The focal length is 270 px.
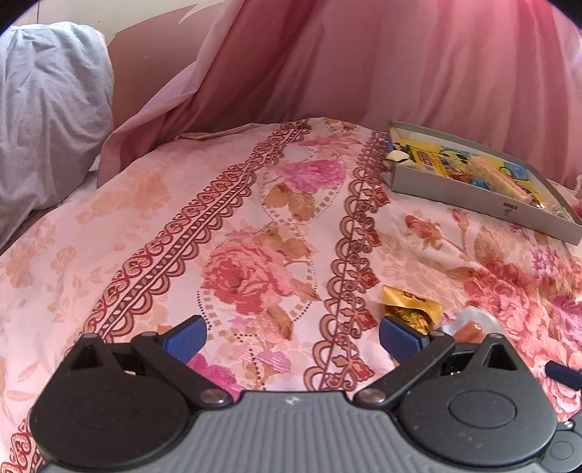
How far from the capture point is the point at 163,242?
24.4 centimetres

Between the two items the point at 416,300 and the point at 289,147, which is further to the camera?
the point at 289,147

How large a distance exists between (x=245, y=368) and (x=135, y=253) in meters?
0.155

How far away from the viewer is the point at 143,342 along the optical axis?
0.267ft

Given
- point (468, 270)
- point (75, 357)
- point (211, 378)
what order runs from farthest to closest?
point (468, 270) > point (211, 378) > point (75, 357)

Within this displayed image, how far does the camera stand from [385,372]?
18.1cm

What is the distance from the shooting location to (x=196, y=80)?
334 millimetres

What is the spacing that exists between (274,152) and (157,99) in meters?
0.235

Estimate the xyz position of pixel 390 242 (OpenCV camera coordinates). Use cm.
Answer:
(10.6, -1.0, 28.2)

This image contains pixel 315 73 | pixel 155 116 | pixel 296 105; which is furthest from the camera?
pixel 296 105

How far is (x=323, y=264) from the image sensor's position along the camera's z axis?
10.38 inches

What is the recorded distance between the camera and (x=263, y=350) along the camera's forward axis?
6.97 inches

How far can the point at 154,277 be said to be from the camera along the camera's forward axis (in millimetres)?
211

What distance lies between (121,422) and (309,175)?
1.002 ft

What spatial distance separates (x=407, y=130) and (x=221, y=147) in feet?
1.182

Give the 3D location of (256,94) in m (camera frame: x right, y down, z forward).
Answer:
(-0.086, -0.363, 0.543)

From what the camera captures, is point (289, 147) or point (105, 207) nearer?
point (105, 207)

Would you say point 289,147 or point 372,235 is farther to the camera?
point 289,147

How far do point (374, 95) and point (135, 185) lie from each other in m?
0.559

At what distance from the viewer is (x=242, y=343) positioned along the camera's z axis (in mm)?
177

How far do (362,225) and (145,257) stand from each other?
0.225 metres

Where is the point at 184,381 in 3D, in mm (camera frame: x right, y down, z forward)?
(-30, 36, 64)

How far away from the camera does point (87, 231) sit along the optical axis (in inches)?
9.37
